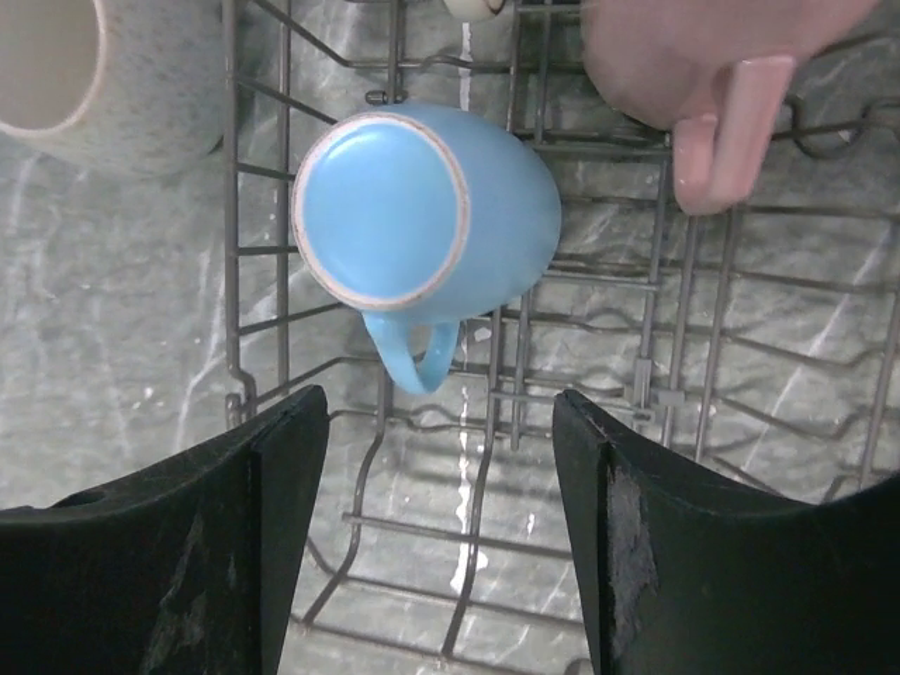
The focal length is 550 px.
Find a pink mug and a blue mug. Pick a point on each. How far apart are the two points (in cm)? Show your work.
Pink mug: pixel (689, 56), depth: about 16.0 cm
Blue mug: pixel (422, 211), depth: about 15.7 cm
Gap in the image plane: about 9.0 cm
Depth gap = 16.0 - 15.7 = 0.3 cm
Distance = sqrt(gap in the image plane^2 + depth gap^2) = sqrt(9.0^2 + 0.3^2) = 9.0 cm
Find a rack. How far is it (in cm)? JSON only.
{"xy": [663, 422], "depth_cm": 26.4}
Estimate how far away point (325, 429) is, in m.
0.152
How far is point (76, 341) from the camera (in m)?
0.331
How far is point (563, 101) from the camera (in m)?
0.250
